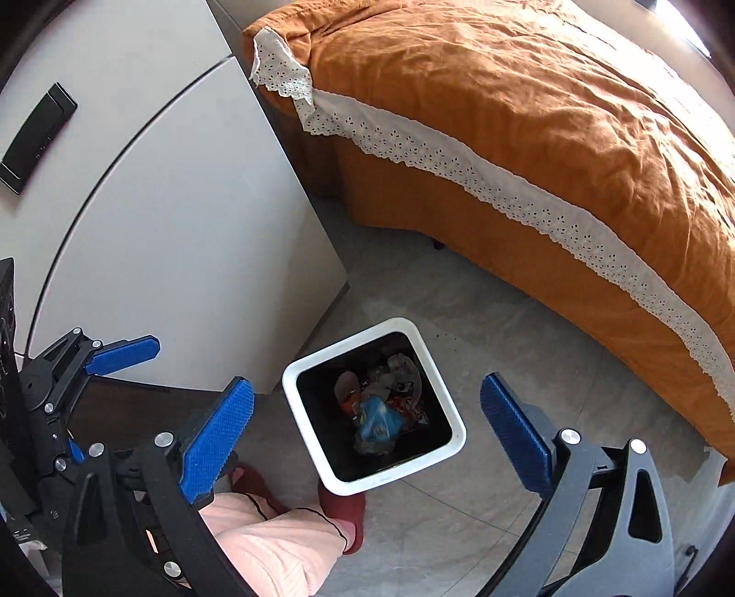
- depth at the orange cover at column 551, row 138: 0.23 m
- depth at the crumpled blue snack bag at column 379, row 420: 0.51 m
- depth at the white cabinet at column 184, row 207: 0.21 m
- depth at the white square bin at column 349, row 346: 0.39 m
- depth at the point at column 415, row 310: 0.70 m
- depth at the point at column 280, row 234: 0.37 m
